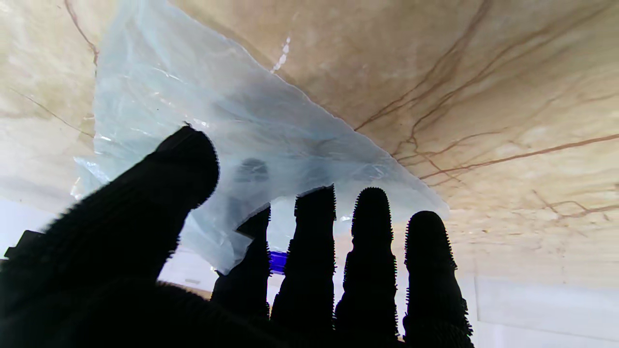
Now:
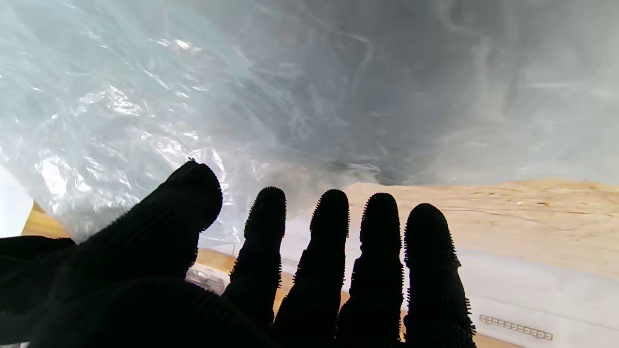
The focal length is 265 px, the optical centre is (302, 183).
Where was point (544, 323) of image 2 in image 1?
out of view
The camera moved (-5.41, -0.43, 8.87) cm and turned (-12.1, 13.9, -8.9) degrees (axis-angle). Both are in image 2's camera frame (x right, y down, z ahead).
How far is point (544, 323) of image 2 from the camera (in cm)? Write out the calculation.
In image 1: out of view, so can't triangulate
Estimated depth ≈ 33.3 cm
